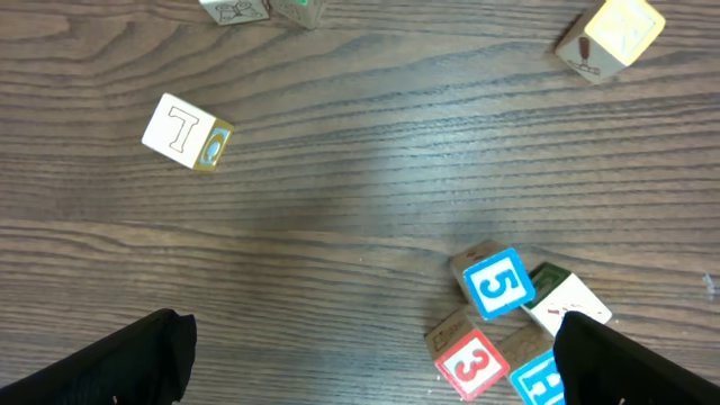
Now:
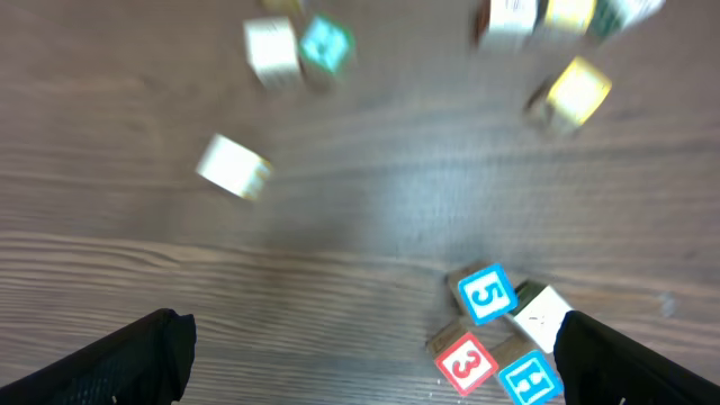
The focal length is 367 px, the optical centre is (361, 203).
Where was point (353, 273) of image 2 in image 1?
[338, 257]
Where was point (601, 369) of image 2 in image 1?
on the gripper
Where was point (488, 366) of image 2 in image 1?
[498, 367]
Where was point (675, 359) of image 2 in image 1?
[714, 350]
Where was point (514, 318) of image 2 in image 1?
[530, 311]
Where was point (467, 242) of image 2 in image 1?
[474, 218]
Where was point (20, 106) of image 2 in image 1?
out of view
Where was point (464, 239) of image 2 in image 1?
[470, 214]
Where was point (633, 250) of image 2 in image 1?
[674, 225]
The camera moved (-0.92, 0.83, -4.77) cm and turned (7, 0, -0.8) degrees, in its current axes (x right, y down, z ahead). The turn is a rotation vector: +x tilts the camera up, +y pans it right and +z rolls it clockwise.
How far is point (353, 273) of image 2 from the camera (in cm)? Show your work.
Same point in image 1: (338, 257)
Lens distortion: small
Without the rotation = (338, 257) rotated by (-7, 0, 0.8) degrees = (336, 304)
Disparity in y = 304 - 273 = 31 px
Pixels from centre = 304 - 203 = 101 px
Depth = (focal length · move down - pixels from centre · move ahead) / disparity = (367 · 0.83 - 101 · (-4.77)) / 31 = (304.61 - (-481.77)) / 31 = 786.38 / 31 = 25.4 cm
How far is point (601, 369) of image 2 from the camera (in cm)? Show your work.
Same point in image 1: it moves with the camera, so can't triangulate
Depth ≈ 7.6 cm
